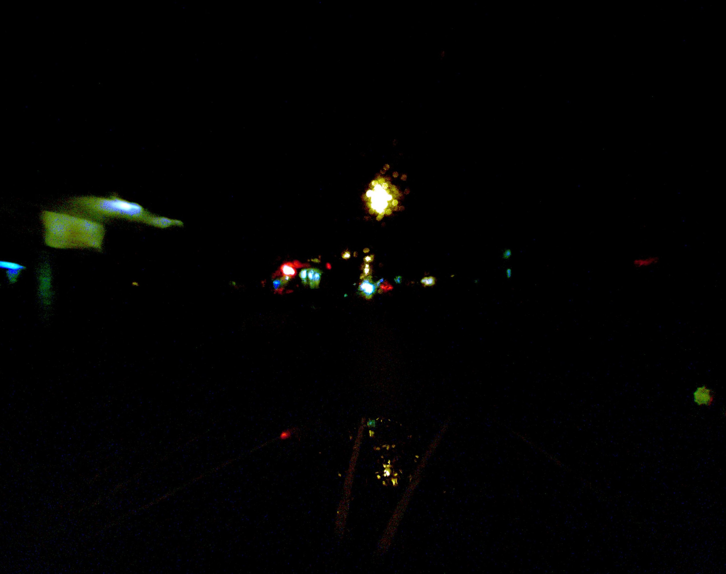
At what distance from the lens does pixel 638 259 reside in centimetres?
898

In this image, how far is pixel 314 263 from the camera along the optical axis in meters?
30.1

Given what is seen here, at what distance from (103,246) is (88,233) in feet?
1.49

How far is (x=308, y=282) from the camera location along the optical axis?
103 feet

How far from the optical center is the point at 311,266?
83.3 feet

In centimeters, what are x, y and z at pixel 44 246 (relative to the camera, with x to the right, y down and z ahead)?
(-724, -97, 576)

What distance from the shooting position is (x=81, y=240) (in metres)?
6.52

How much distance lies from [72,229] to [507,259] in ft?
64.3

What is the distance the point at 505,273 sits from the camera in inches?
689

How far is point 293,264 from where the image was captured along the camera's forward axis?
22.4 metres

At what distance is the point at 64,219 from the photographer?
242 inches

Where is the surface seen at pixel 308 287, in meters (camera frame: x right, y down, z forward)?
(-6.92, -0.34, 31.49)

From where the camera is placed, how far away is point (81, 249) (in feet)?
21.4

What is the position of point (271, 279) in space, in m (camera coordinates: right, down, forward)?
(-6.99, -0.77, 19.15)
